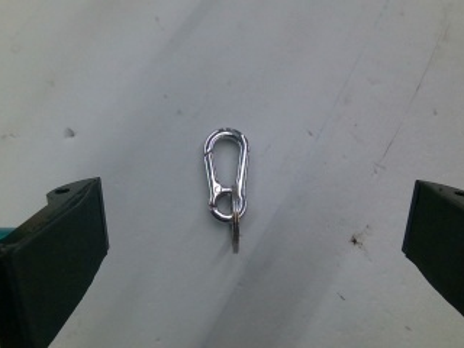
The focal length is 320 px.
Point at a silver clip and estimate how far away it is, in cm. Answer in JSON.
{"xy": [231, 134], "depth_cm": 16.2}
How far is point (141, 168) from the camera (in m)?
0.16
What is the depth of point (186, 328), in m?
0.14
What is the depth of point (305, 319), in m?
0.14
